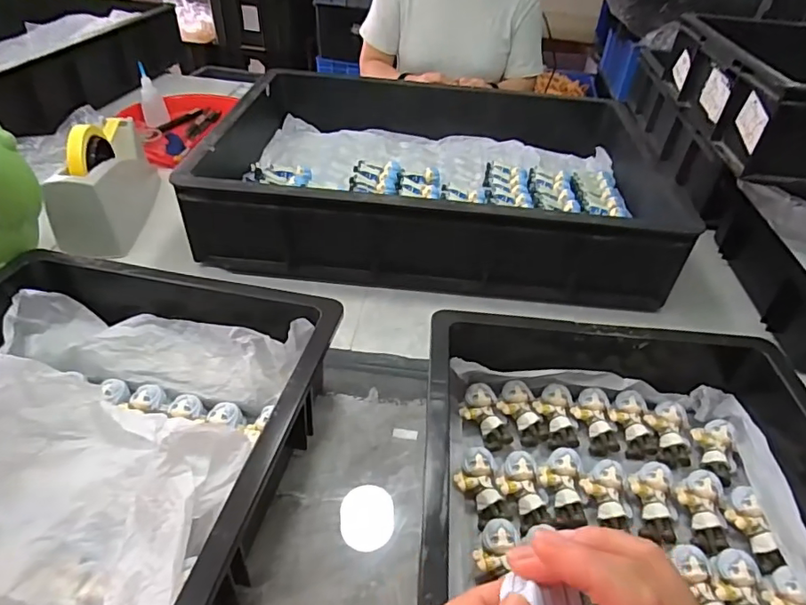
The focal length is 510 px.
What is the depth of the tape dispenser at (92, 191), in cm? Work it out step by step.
Opposite edges: (107, 118), (108, 259)
Real size ≈ 18.3 cm
Apparent size = √((108 - 107)² + (259 - 118)²) = 141 px
Distance from the camera = focal length × real size / apparent size = 510 × 18.3 / 141 = 66.2 cm
